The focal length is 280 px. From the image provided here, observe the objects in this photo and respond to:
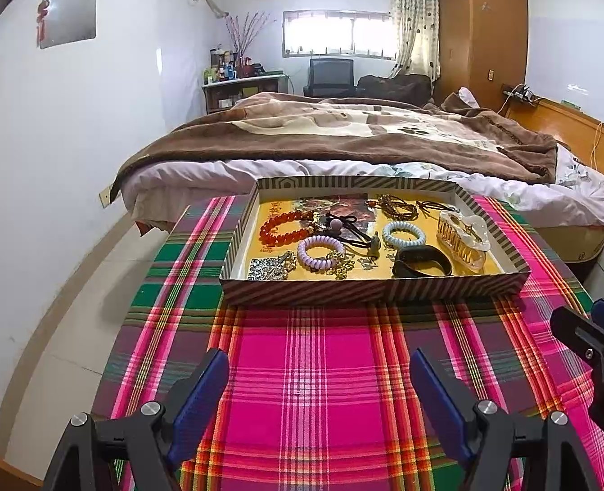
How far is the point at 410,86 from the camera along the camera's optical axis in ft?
6.846

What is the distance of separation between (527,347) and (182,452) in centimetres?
28.7

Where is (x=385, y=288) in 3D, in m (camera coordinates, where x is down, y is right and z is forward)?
(0.037, 0.073, 0.234)

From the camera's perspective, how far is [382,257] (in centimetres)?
30.0

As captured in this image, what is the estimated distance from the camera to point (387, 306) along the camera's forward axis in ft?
0.817

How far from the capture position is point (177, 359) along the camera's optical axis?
0.683ft

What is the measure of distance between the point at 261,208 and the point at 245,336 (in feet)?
0.750

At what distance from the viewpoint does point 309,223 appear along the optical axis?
348 mm

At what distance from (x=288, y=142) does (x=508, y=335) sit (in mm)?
779

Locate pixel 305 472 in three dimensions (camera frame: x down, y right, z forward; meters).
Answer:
(0.144, -0.001, 0.133)

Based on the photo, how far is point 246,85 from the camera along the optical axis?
2.324 meters

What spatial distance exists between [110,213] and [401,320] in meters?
1.600

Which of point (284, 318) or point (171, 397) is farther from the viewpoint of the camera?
point (284, 318)

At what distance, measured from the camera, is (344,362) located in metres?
0.203

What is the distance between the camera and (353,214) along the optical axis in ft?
1.235

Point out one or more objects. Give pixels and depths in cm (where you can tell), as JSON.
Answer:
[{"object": "plaid tablecloth", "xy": [324, 402], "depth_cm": 17.6}, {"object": "striped shallow box", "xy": [369, 287], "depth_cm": 23.4}, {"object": "orange bead bracelet", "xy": [279, 227]}, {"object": "bed", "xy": [347, 141], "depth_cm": 85.5}, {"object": "lilac coil band", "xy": [320, 254]}, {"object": "black wristband", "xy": [423, 265]}]

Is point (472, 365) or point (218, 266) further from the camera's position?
point (218, 266)

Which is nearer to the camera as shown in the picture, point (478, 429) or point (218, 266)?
point (478, 429)
